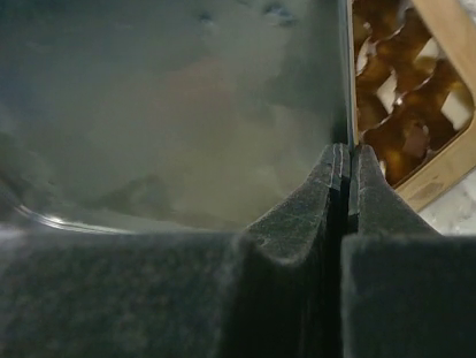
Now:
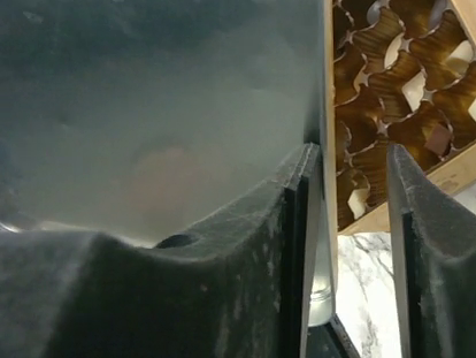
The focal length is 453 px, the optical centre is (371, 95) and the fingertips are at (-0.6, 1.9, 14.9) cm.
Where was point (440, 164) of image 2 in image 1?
[421, 165]
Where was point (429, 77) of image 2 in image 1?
[400, 78]
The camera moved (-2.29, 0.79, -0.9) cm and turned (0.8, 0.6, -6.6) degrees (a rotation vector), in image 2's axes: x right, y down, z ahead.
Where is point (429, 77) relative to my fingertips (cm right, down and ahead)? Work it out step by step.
In image 1: (400, 78)
Lens distortion: small
With the camera's turn undone = (400, 78) rotated by (-0.8, -0.6, 6.6) degrees = (397, 87)
Parallax in x = 397 - 429 = -32 px
Pixels from centre = 397 - 371 = 26 px
Depth = (focal length · move right - pixels from centre · move ahead) / parallax = (453 · (-2.29) - 26 · (-0.9)) / (-32) = (-1037.37 - (-23.4)) / (-32) = -1013.97 / (-32) = 31.7 cm
Right of the camera = (x - centre x) · depth / focal length = (429 - 371) · 31.7 / 453 = 4.1 cm
Down from the camera = (y - centre y) · depth / focal length = (77 - 95) · 31.7 / 453 = -1.3 cm
From the fingertips = (right, down, depth) - fingertips = (4.1, -1.3, 31.7) - (-0.6, 1.9, 14.9) = (4.7, -3.2, 16.8) cm
Between the fingers? no
